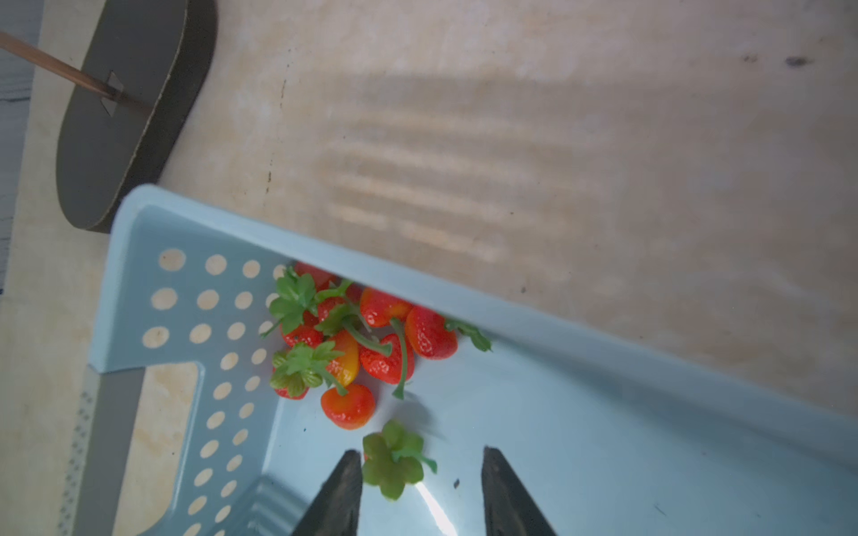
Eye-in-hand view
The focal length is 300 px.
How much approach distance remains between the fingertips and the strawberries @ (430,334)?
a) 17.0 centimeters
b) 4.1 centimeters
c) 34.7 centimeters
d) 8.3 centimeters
b
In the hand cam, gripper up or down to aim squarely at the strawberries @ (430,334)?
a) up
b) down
a
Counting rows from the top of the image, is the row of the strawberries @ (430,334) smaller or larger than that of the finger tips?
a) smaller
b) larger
a
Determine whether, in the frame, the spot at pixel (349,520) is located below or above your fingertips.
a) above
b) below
b
